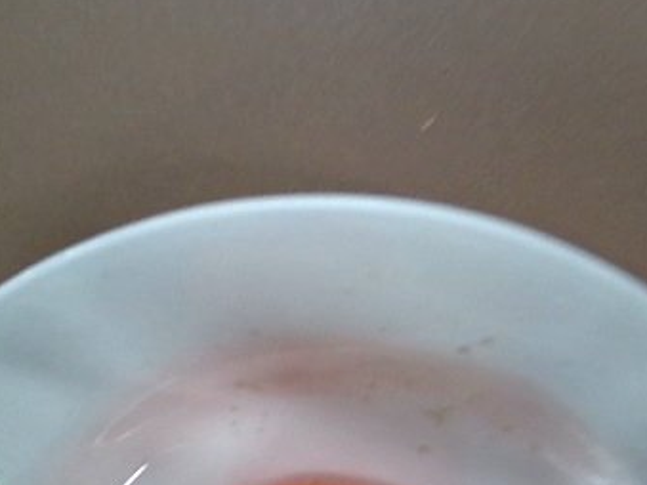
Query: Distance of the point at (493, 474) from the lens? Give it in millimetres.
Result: 167 millimetres.
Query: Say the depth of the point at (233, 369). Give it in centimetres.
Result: 16.3 centimetres.
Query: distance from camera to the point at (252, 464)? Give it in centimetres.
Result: 17.3 centimetres.
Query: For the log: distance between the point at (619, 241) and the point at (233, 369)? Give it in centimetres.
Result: 9.2 centimetres.
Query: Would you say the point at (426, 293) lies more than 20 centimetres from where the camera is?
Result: No.
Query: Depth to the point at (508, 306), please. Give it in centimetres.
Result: 14.8 centimetres.
